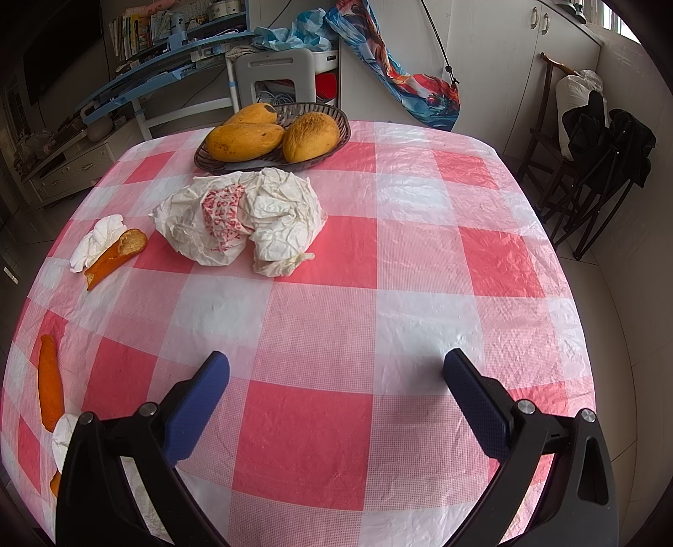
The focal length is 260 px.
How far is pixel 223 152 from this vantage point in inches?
7.07

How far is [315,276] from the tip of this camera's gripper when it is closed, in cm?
4.2

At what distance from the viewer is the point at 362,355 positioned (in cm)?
11.2

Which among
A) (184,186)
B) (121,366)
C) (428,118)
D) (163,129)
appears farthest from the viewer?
(163,129)

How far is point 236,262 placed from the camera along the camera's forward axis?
142 millimetres

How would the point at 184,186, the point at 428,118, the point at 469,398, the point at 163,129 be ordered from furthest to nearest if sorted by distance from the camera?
the point at 163,129
the point at 428,118
the point at 184,186
the point at 469,398

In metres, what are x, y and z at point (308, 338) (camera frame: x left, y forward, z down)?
(0.013, 0.117, 0.026)

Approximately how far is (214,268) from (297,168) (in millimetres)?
99

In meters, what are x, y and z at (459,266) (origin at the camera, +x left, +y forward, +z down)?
(-0.072, 0.138, -0.009)

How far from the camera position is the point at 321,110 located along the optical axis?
23.2 centimetres

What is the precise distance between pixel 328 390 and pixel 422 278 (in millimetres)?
76

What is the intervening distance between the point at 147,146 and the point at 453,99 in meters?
1.00

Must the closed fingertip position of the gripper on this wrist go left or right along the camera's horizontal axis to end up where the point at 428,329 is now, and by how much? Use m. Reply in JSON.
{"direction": "right", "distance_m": 0.044}

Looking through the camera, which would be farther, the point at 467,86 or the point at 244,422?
the point at 467,86

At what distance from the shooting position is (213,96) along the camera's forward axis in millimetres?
937

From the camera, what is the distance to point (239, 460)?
0.08m

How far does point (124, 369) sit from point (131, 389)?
0.01 metres

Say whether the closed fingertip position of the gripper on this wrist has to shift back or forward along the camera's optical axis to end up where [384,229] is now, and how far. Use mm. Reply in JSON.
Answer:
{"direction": "forward", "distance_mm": 26}

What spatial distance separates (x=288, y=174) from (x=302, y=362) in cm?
10.9

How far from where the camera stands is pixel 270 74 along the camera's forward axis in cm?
71.0

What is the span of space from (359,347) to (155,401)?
0.11 meters

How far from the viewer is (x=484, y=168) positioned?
202mm

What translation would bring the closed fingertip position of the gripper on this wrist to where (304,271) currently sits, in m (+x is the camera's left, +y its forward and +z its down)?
(0.018, 0.009, -0.042)

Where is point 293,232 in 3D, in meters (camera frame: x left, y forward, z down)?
(0.021, 0.125, -0.024)

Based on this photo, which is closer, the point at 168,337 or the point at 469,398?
the point at 469,398

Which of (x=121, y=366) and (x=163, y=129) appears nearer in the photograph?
(x=121, y=366)

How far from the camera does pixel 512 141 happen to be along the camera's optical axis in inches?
33.83
